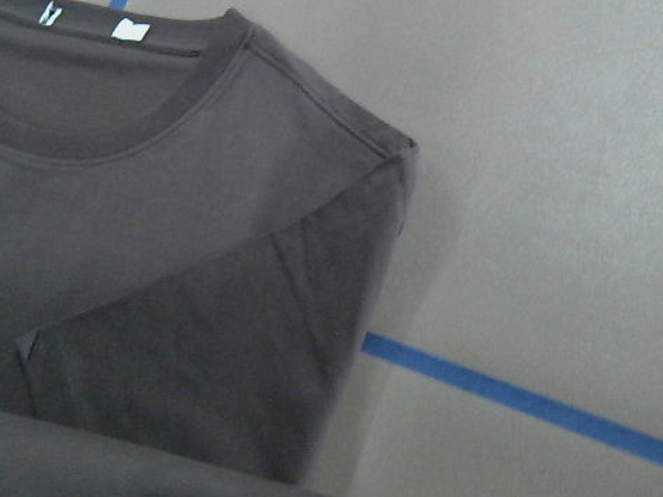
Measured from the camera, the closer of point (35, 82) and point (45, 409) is point (45, 409).
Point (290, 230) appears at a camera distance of 32.4 cm.
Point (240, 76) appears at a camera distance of 35.5 cm.
